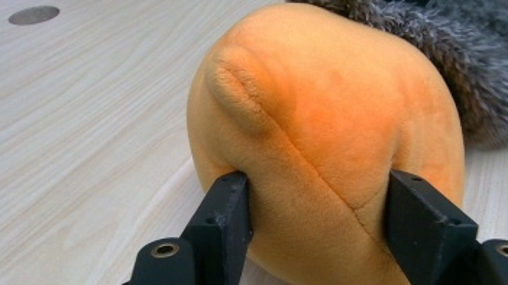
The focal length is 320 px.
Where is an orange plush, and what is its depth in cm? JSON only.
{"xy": [322, 109], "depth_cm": 8.9}
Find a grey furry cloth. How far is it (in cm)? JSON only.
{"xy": [488, 60], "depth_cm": 18.0}
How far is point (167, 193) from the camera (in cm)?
18.9
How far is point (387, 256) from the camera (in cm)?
9.7
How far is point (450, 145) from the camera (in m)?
0.12
